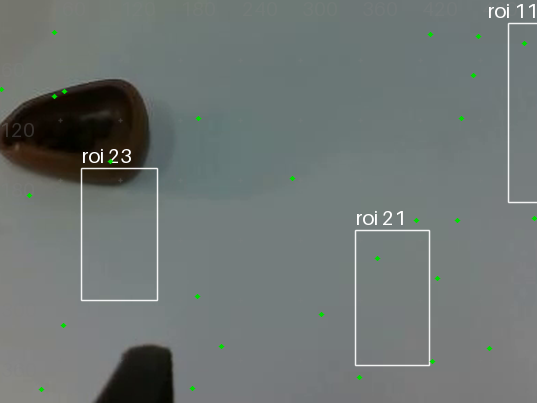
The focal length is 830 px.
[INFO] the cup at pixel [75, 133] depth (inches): 19.8
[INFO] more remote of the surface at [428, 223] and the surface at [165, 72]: surface at [165, 72]
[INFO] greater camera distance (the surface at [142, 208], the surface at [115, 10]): surface at [115, 10]
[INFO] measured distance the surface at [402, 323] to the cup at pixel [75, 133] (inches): 8.8
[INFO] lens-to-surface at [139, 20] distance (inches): 23.7
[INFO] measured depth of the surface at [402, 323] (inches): 17.6
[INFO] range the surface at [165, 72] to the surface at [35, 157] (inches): 4.8
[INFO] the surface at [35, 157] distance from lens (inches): 19.3
